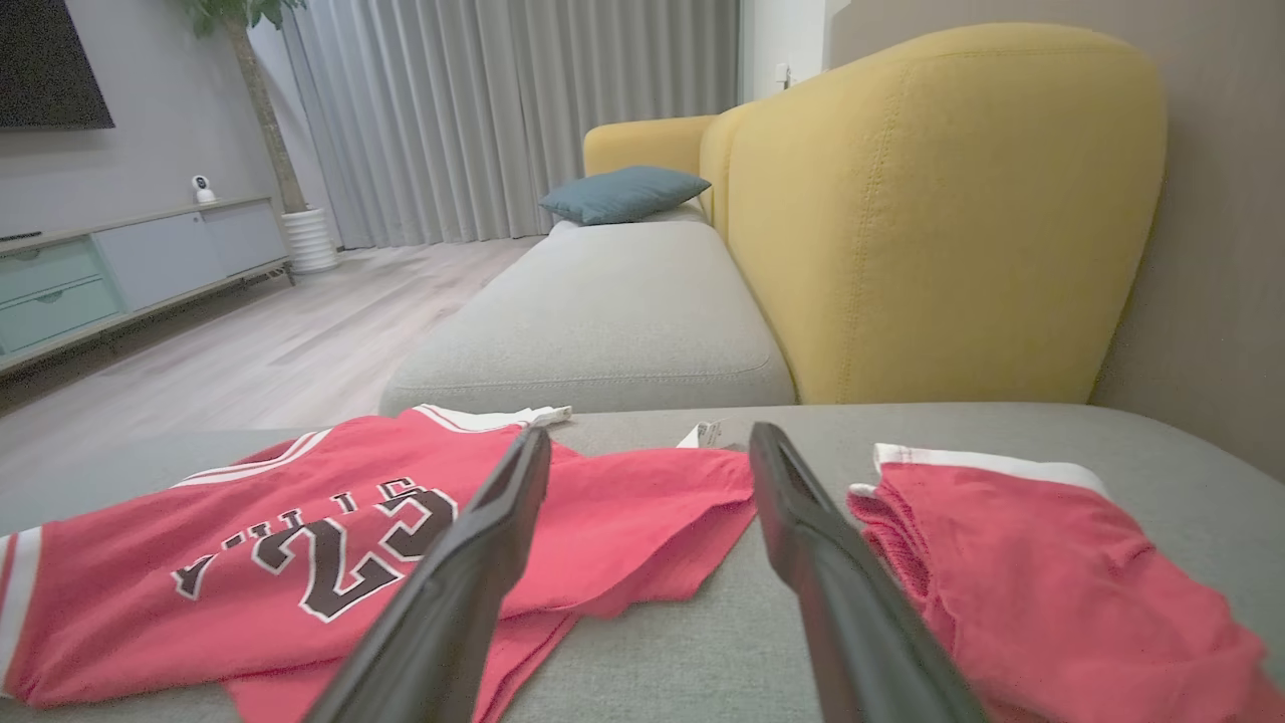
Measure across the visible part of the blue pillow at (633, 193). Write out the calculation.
Actual size ≈ 51.9 cm
Opposite edges: (553, 212), (700, 178)
Size in pixels = sqrt((700 - 553)^2 + (212 - 178)^2) = 151 px
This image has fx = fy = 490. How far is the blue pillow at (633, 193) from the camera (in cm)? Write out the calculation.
Depth = focal length * actual size / size in pixels = 490 * 51.9 / 151 = 168.4 cm
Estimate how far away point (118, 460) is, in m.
0.456
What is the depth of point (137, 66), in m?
2.208
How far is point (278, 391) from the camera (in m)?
1.475
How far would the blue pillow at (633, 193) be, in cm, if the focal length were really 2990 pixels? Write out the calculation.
Depth = focal length * actual size / size in pixels = 2990 * 51.9 / 151 = 1027.7 cm
